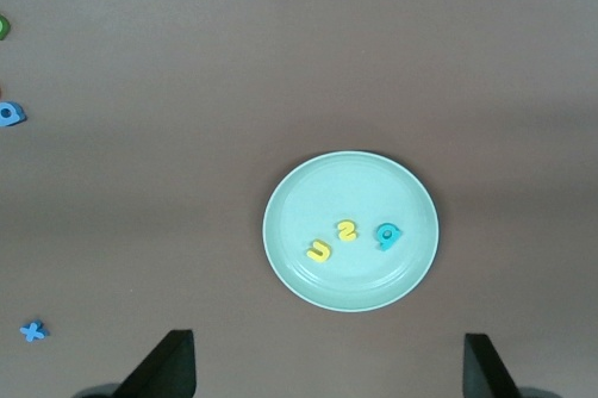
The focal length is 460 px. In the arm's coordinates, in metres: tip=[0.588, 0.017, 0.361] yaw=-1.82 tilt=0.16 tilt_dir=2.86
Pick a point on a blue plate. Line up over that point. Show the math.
Blue plate: at (349, 221)
Spot straight below the gripper: (352, 141)
Error right in the image ~ -0.005 m
Error up in the image ~ -0.094 m
Image right, in the arm's axes = (cos(yaw), sin(yaw)) = (cos(-1.82), sin(-1.82)) = (-0.247, -0.969)
Image up, in the arm's axes = (-sin(yaw), cos(yaw)) = (0.969, -0.247)
Move = error right * image right + error up * image up = -0.005 * (-0.247, -0.969) + (-0.094) * (0.969, -0.247) = (-0.090, 0.028) m
Target = tip + move = (0.588, 0.017) + (-0.090, 0.028) = (0.498, 0.045) m
Distance to move = sqrt((-0.090)**2 + 0.028**2) = 0.094 m
Lined up to begin with (within 0.02 m)? 0.094 >= 0.02, so no
